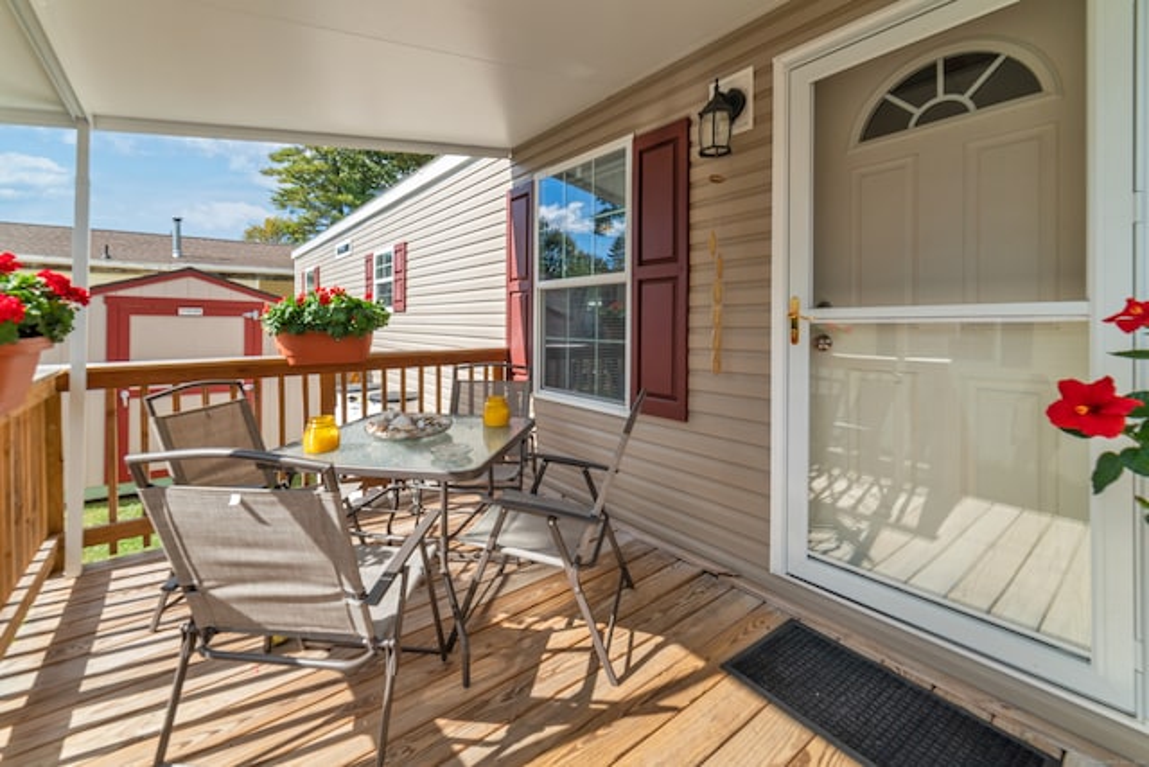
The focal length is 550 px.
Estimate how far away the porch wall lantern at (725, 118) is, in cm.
269.1
